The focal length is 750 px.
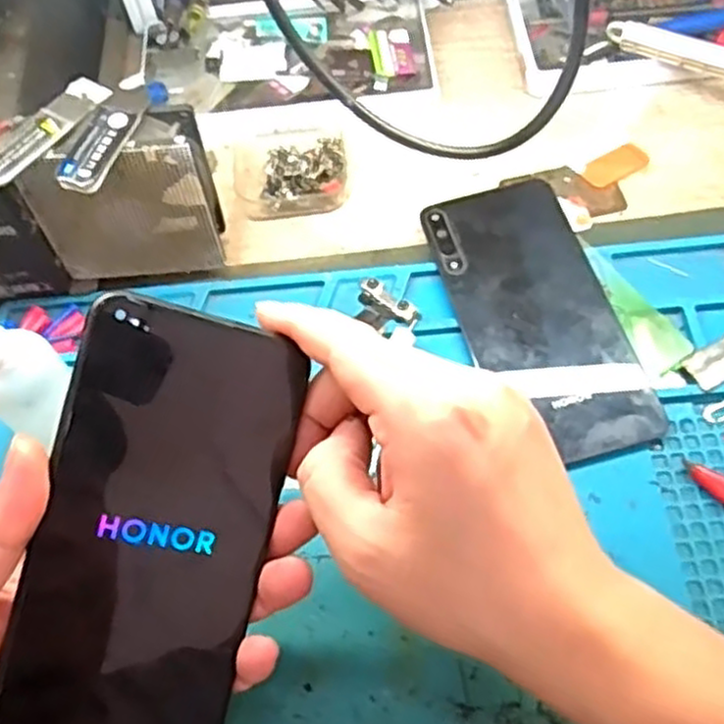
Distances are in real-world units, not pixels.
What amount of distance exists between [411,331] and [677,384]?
126 mm

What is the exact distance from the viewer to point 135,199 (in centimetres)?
35.3

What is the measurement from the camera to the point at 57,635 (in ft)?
1.48

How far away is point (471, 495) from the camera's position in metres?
0.21

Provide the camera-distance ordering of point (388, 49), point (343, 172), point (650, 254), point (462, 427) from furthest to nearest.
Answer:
1. point (388, 49)
2. point (343, 172)
3. point (650, 254)
4. point (462, 427)

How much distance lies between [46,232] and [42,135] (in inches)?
1.91

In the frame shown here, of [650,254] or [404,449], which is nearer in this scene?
[404,449]

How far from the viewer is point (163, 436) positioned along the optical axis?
0.53 meters

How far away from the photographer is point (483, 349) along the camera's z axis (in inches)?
14.15

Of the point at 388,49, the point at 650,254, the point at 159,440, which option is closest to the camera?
the point at 650,254

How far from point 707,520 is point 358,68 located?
0.32 metres

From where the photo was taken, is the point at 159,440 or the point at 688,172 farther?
the point at 159,440

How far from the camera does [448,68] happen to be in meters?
0.47

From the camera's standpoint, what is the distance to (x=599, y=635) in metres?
0.22

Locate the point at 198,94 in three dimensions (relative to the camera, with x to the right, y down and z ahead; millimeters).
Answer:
(-101, -164, 474)

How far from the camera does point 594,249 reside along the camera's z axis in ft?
1.26

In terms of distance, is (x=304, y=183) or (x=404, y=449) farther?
(x=304, y=183)

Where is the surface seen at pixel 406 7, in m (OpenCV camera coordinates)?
(0.029, -0.229, 0.501)

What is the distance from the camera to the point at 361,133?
43.8 centimetres

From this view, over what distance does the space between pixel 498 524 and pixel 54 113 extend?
26.6 centimetres

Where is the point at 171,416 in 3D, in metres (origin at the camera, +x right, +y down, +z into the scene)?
(-0.134, 0.039, 0.526)

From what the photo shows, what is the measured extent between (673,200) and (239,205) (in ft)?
0.77

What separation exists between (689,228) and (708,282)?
0.126 ft
